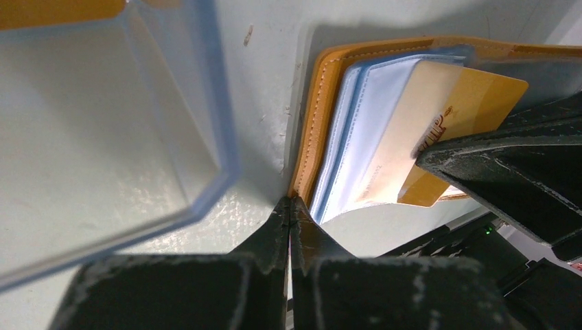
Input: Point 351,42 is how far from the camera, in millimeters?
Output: 104
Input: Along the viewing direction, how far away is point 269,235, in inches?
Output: 3.6
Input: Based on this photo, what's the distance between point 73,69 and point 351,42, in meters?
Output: 0.084
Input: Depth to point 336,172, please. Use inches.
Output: 5.4
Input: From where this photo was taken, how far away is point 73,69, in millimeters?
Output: 70
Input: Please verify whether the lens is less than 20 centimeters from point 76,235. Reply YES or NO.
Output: YES
